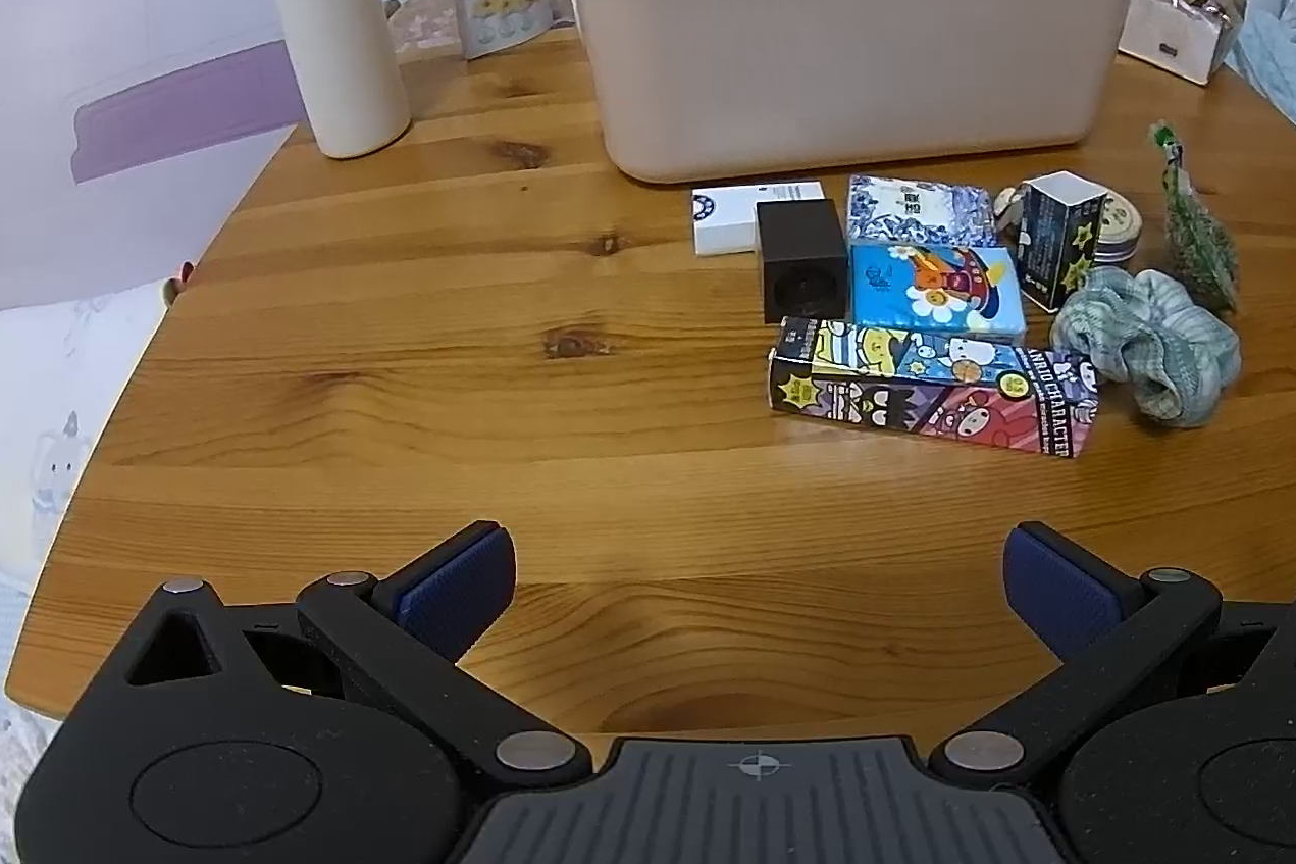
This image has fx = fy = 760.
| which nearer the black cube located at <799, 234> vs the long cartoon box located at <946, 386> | long cartoon box |
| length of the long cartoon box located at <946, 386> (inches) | 4 |
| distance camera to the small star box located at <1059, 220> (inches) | 11 |
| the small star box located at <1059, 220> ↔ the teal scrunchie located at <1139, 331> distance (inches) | 2 |
